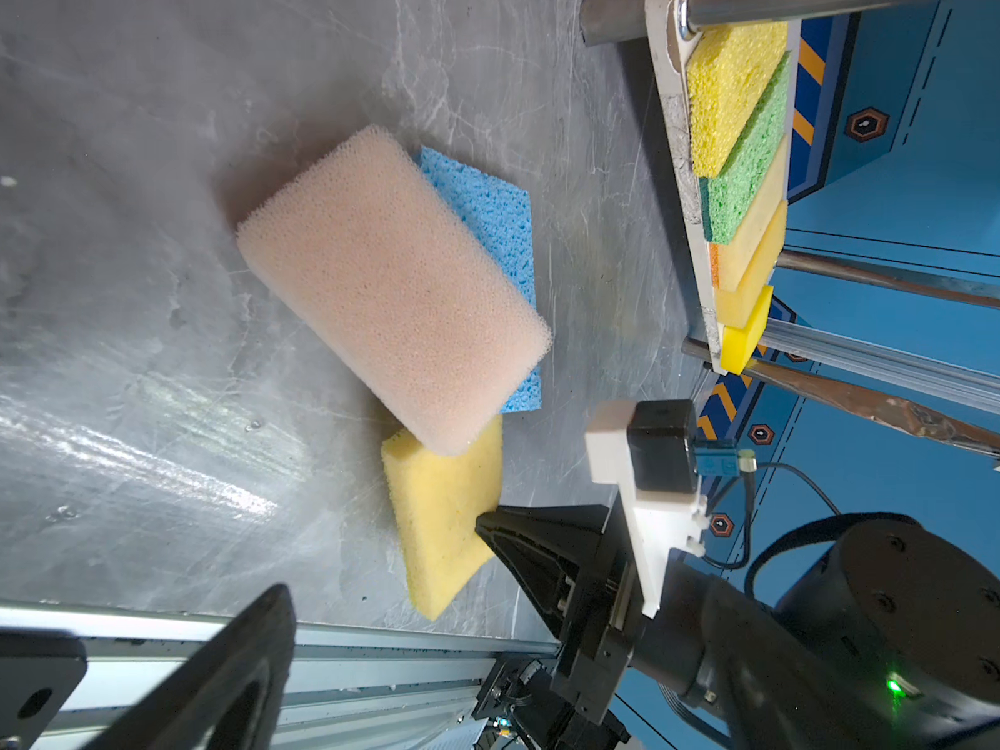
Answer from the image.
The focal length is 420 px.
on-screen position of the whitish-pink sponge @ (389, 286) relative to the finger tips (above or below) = above
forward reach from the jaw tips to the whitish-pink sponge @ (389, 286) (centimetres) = 9.2
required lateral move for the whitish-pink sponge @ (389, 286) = left
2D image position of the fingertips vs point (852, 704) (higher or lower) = higher
